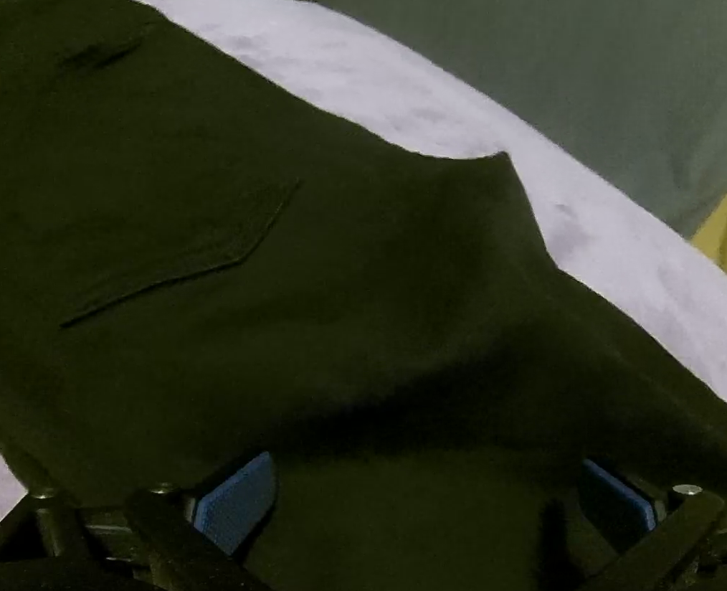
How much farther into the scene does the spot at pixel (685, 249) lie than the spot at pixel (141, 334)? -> About 217 mm.
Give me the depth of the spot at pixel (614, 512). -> Its depth is about 110 mm.
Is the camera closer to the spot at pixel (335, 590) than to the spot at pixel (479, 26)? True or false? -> True.
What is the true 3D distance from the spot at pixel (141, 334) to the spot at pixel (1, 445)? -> Estimated: 61 mm.
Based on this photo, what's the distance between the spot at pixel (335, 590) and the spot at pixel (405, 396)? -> Approximately 63 mm.
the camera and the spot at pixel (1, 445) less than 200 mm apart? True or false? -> True.
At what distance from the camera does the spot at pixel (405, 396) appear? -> That's 161 mm.
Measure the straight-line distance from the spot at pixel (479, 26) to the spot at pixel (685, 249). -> Roughly 953 mm in a straight line.
